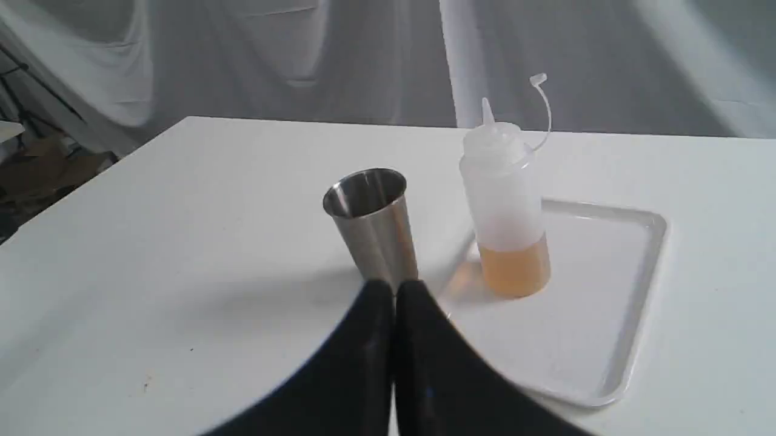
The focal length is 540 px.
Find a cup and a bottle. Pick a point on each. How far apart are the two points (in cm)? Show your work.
Cup: pixel (376, 226), depth ≈ 54.3 cm
Bottle: pixel (506, 206), depth ≈ 48.7 cm
Gap across the image ≈ 12.0 cm
Depth gap = 54.3 - 48.7 = 5.6 cm
Distance = √(gap across the image² + depth gap²) = √(12.0² + 5.6²) = 13.2 cm
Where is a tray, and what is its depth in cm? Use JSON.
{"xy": [606, 315], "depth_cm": 52.9}
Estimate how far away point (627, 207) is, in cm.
66.4
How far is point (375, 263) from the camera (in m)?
0.576
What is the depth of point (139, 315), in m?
0.676
